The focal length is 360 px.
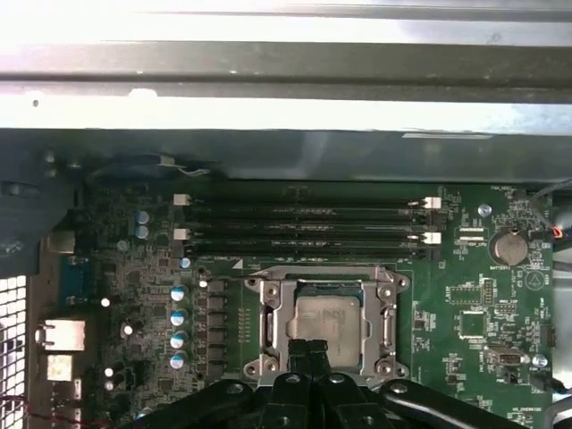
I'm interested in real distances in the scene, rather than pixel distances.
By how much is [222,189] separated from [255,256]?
47 mm

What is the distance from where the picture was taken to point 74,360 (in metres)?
0.196

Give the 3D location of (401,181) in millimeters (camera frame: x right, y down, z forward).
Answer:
(71, -22, 212)

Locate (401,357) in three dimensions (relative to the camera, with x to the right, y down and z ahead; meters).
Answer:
(0.074, 0.087, 0.221)

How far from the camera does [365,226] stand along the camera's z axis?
0.726 feet

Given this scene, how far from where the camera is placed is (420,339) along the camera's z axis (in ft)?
0.726

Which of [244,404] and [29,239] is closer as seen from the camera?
[244,404]

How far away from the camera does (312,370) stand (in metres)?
0.125

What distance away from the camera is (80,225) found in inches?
8.44

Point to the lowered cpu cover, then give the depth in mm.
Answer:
(271, 313), 218 mm

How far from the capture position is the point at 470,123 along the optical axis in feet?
0.243

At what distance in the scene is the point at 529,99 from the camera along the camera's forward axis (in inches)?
2.92

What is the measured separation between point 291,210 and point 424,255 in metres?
0.084

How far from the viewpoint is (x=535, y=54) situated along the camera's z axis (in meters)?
0.073

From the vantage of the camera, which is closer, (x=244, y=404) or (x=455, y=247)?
(x=244, y=404)

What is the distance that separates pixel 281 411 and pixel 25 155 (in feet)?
0.453

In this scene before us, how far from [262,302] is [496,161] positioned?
14.6 cm

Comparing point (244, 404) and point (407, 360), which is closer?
point (244, 404)
